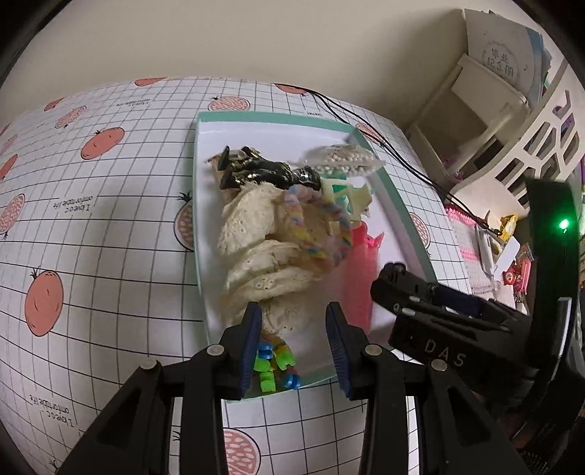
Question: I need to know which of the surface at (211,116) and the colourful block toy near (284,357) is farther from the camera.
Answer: surface at (211,116)

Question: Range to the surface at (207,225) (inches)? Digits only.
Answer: 7.5

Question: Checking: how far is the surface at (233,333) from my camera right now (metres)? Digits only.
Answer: 0.084

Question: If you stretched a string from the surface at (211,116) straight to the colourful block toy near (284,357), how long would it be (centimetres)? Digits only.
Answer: 26.4

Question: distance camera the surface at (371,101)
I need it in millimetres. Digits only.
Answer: 433

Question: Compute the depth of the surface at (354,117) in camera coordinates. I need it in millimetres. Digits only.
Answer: 373

